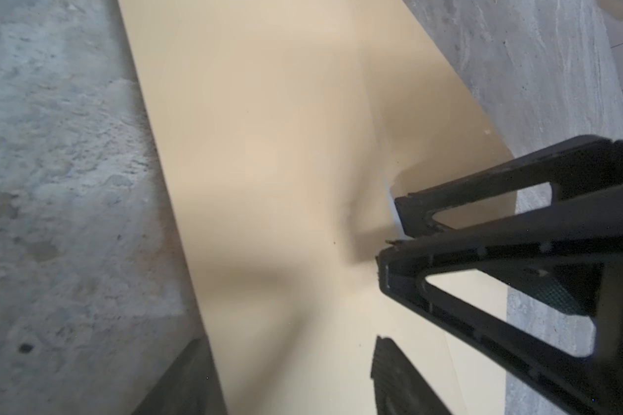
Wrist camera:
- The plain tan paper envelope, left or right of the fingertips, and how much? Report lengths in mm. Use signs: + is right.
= 9
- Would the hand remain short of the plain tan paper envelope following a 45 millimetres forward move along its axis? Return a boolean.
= true
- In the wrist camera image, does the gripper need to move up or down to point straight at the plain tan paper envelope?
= up
